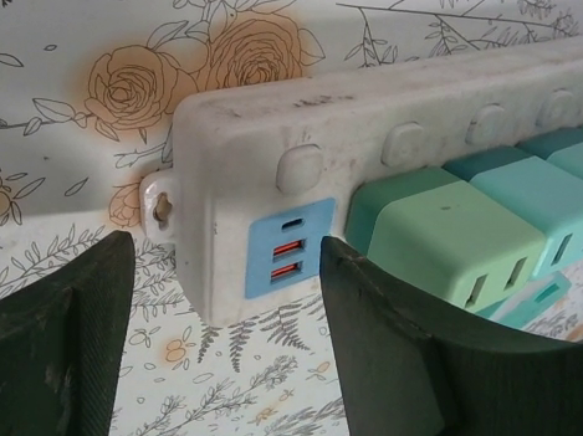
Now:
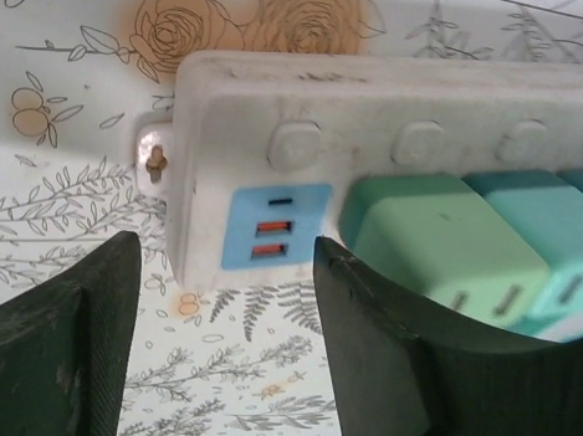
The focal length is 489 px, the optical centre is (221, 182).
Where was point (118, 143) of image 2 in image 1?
[86, 207]
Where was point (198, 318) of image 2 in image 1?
[186, 362]
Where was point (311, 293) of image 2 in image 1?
[292, 312]
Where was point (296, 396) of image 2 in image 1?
[288, 414]
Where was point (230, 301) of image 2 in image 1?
[215, 337]
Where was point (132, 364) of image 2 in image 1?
[126, 424]
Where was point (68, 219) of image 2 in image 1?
hidden
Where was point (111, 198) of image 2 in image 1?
hidden
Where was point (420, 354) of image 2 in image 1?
on the gripper
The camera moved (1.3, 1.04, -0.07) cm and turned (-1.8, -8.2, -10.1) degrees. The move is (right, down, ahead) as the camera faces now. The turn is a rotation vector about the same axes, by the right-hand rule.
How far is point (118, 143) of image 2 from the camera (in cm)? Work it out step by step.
Match in image 1: (86, 207)
Lens distortion: small
Corrected for the turn = (86, 207) rotated by (1.8, 8.2, 10.1) degrees = (158, 174)
Shift in x = 158 - 118 = 40 px
Pixels from centre = 158 - 221 = -63 px
Depth = (focal length * move right - pixels from centre * move ahead) / shift = (489 * 1.3 - (-63) * (-0.07)) / 40 = (635.7 - 4.41) / 40 = 631.29 / 40 = 15.8 cm
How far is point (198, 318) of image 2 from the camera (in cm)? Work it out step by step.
Match in image 1: (186, 362)
Lens distortion: small
Corrected for the turn = (186, 362) rotated by (1.8, 8.2, 10.1) degrees = (226, 341)
Shift in x = 226 - 198 = 28 px
Pixels from centre = 226 - 221 = 5 px
Depth = (focal length * move right - pixels from centre * move ahead) / shift = (489 * 1.3 - 5 * (-0.07)) / 28 = (635.7 - (-0.35)) / 28 = 636.05 / 28 = 22.7 cm
